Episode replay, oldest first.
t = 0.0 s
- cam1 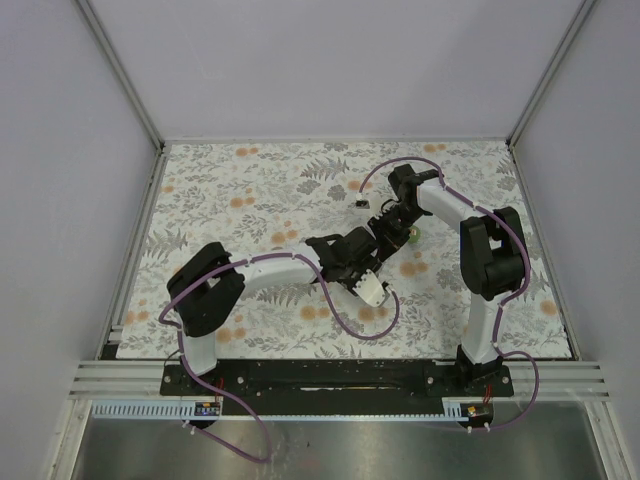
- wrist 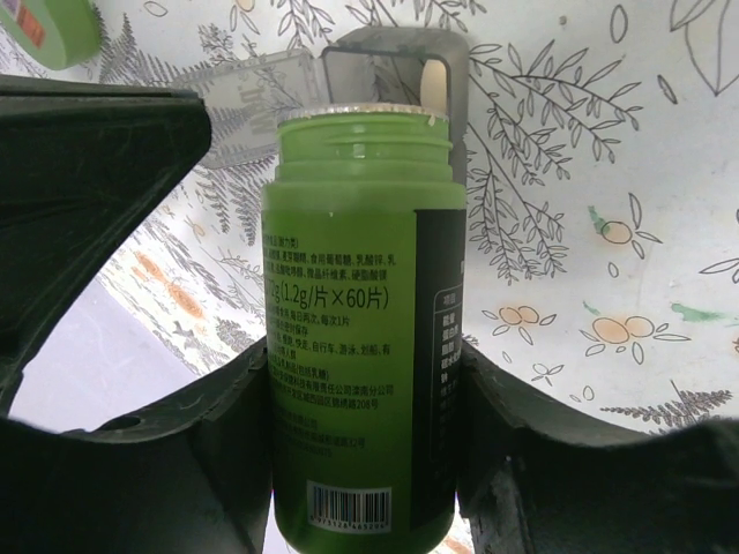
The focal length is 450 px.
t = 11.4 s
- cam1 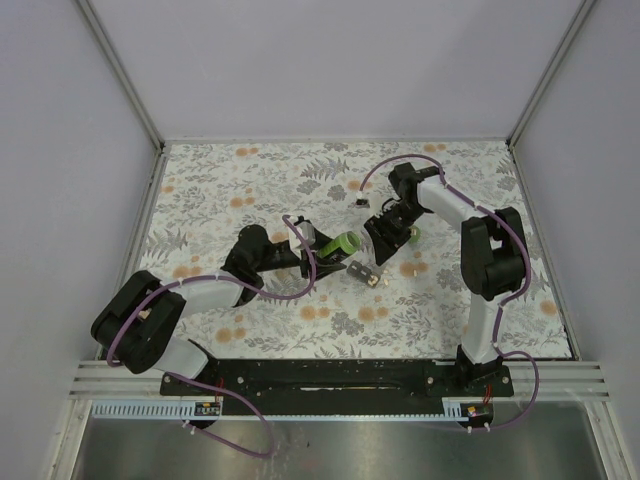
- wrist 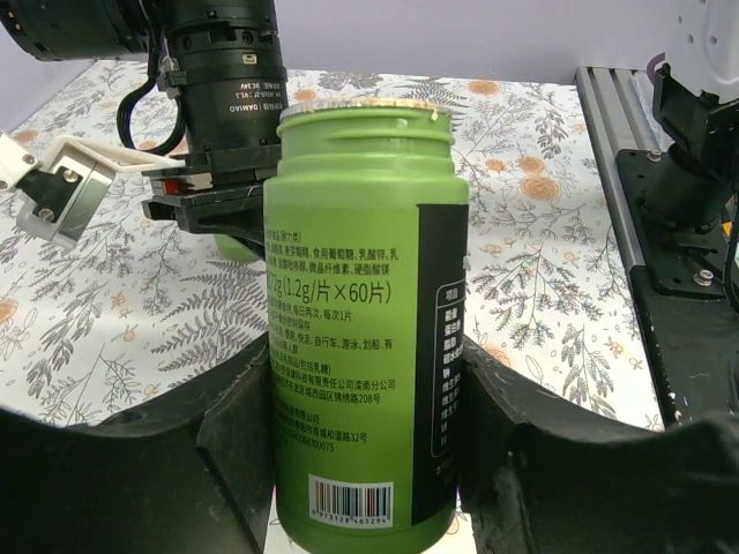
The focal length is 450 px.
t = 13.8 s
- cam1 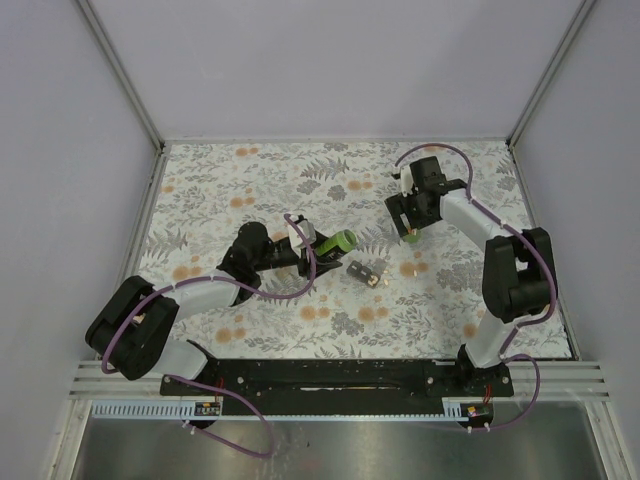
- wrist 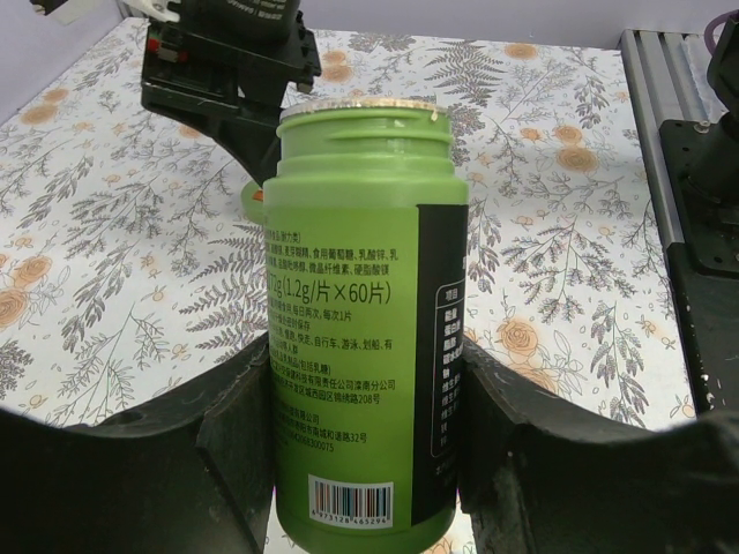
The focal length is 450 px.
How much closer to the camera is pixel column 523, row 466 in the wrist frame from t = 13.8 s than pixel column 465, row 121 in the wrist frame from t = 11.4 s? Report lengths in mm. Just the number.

479

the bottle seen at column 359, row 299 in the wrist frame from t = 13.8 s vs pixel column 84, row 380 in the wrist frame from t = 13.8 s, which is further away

pixel column 84, row 380 in the wrist frame from t = 13.8 s

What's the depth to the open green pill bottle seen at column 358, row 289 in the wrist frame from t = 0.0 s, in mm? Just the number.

90

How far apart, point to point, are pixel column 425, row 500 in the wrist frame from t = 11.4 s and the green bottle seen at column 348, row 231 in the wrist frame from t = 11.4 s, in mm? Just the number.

63

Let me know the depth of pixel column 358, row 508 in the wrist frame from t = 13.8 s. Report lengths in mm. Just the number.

97

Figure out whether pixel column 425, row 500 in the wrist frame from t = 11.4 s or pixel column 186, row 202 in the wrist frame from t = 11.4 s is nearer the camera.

pixel column 425, row 500 in the wrist frame from t = 11.4 s

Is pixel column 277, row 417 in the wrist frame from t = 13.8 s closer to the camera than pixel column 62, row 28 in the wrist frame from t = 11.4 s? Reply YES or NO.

YES

